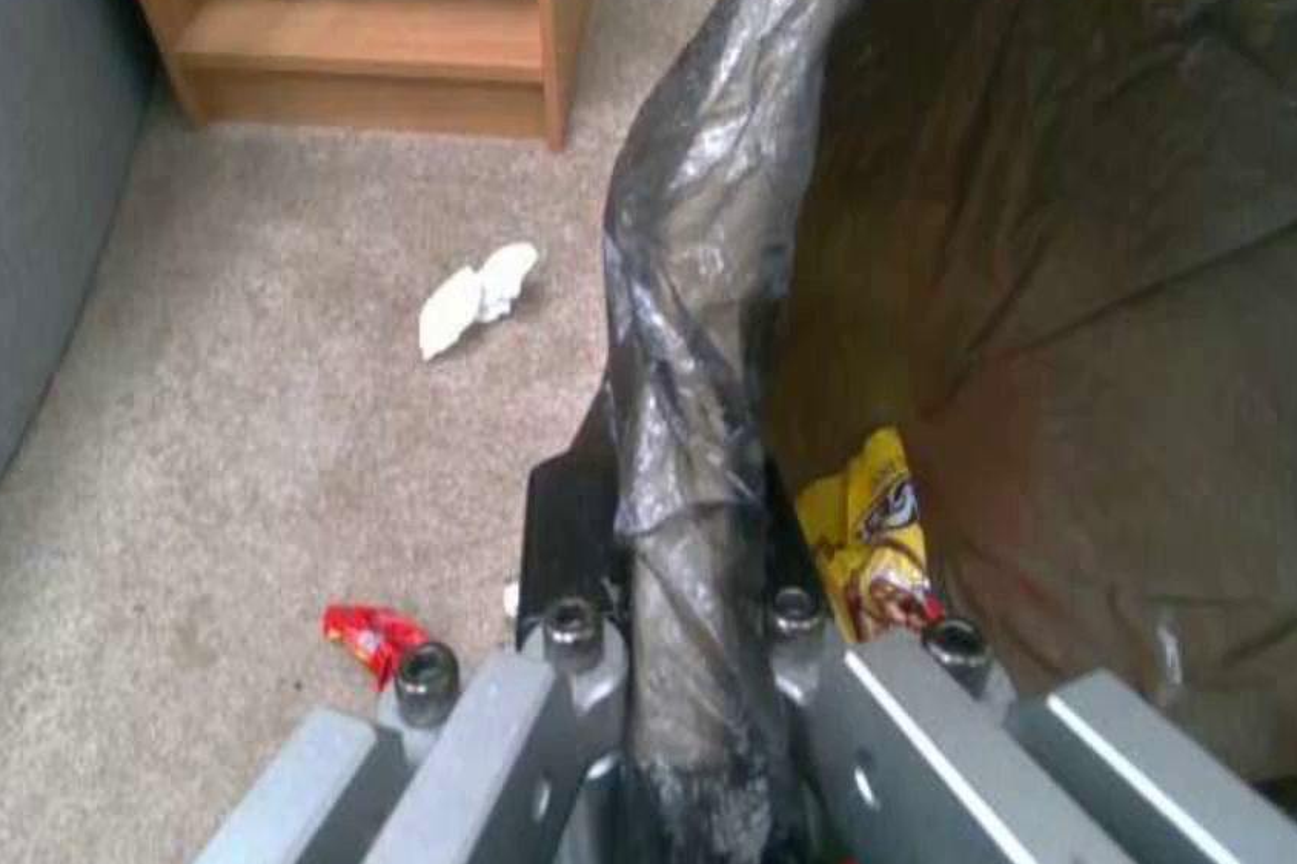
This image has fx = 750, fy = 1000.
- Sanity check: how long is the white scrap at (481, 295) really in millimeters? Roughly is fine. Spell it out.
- one hundred nine millimetres
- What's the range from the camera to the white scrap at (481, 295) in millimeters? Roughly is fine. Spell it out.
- six hundred fifty-two millimetres
